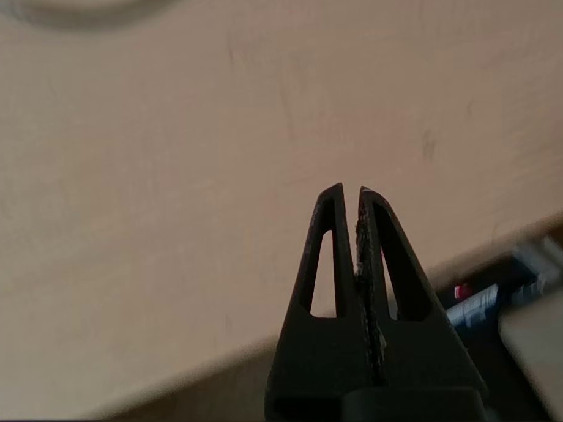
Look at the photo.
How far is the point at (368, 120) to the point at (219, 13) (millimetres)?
132 mm
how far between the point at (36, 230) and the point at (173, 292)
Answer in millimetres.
84 mm
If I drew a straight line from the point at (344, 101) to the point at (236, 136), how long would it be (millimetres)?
72 mm
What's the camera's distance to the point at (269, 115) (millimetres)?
250 mm
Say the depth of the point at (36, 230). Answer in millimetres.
235 mm
